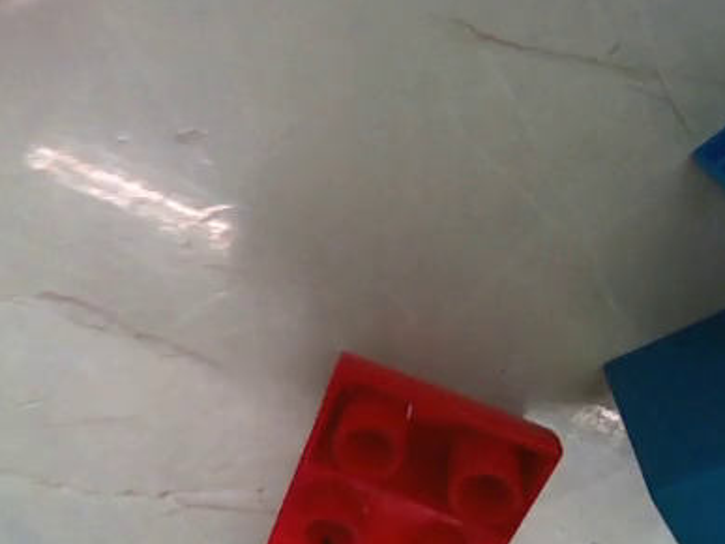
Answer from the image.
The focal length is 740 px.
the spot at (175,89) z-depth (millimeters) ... 105
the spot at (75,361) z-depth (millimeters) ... 124
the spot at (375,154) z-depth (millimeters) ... 105
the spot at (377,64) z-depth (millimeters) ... 101
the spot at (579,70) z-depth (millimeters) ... 98
